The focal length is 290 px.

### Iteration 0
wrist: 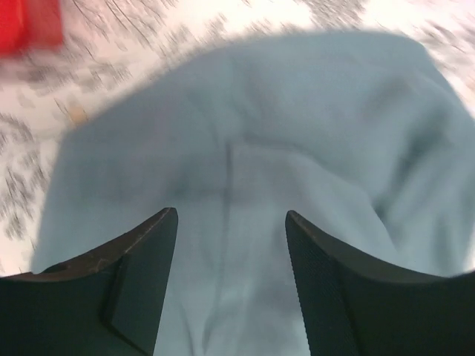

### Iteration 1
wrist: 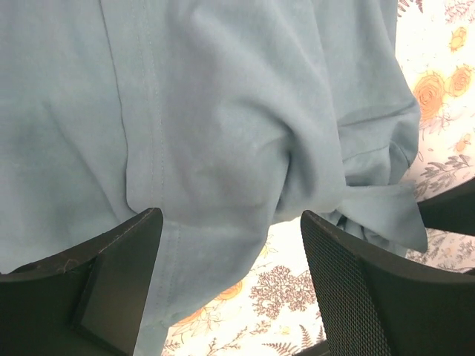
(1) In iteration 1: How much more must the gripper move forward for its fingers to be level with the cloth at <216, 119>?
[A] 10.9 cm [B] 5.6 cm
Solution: B
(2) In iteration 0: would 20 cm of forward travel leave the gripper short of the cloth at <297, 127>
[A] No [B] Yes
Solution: A
